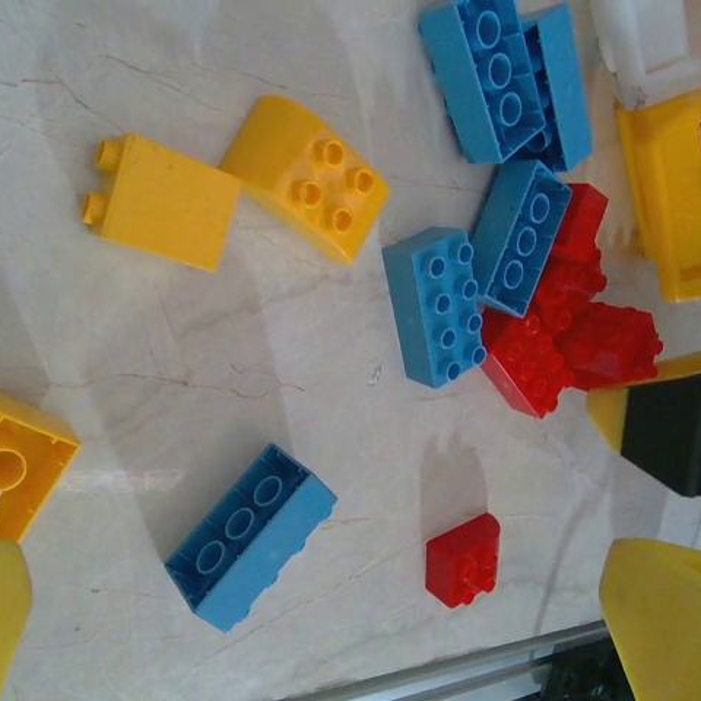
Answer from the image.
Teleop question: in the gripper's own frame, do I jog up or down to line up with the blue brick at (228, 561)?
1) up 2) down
2
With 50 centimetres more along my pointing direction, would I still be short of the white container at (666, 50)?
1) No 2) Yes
1
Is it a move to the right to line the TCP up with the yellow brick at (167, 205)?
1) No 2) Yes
1
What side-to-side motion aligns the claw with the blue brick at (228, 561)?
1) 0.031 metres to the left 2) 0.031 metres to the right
1
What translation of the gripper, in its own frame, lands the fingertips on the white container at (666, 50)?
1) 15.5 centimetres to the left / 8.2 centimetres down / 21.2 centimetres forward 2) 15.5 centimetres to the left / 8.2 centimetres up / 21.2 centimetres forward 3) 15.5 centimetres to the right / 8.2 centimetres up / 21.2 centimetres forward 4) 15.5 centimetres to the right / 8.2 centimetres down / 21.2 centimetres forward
3
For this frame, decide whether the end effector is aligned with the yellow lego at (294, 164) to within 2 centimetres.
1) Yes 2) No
2
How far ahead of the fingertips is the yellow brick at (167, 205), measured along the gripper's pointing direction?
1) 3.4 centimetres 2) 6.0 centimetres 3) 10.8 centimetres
3
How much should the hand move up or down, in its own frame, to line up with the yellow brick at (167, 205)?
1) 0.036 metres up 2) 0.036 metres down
1
